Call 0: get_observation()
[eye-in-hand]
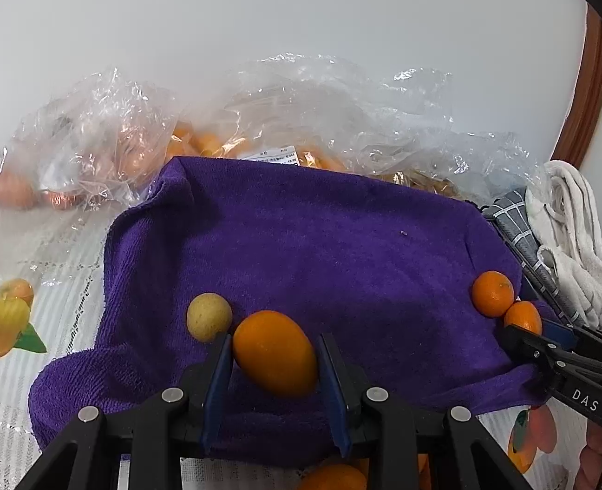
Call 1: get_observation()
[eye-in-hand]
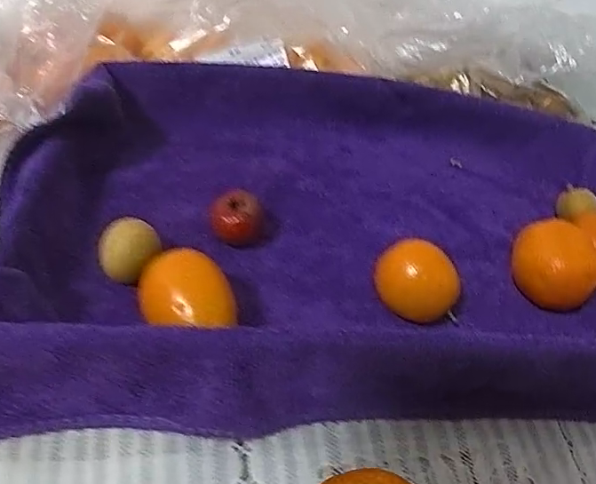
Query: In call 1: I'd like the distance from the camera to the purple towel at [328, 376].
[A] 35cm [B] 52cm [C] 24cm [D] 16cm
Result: [D] 16cm
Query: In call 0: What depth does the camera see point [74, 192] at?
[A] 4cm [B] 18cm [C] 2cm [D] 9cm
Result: [B] 18cm
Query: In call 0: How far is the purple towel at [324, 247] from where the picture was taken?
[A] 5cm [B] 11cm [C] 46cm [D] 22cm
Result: [D] 22cm
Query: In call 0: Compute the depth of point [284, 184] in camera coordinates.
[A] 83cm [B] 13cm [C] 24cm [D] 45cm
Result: [C] 24cm
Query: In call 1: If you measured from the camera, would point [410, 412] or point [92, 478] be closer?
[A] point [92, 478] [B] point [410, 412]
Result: [A] point [92, 478]
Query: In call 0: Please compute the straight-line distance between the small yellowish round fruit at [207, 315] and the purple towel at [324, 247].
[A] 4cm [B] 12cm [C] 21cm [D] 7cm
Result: [B] 12cm
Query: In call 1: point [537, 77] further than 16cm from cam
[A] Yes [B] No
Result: [A] Yes
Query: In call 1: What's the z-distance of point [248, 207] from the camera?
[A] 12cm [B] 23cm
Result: [B] 23cm
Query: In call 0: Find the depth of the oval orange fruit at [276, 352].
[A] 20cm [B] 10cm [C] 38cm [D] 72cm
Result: [B] 10cm
